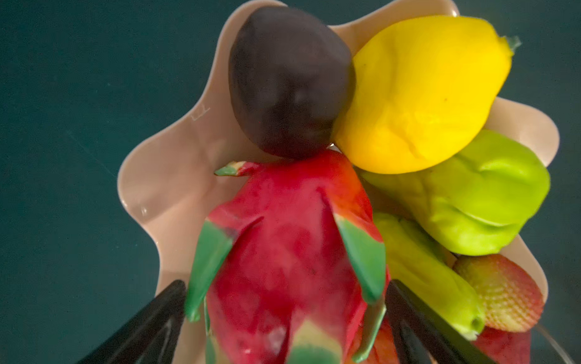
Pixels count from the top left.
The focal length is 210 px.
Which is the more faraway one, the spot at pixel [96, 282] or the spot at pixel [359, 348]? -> The spot at pixel [96, 282].
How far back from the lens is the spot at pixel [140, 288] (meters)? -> 0.181 metres.
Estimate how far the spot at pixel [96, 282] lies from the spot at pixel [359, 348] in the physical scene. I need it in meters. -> 0.210 metres.
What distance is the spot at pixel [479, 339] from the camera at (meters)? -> 0.118 metres.
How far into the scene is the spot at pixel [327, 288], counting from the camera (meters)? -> 0.087 metres.
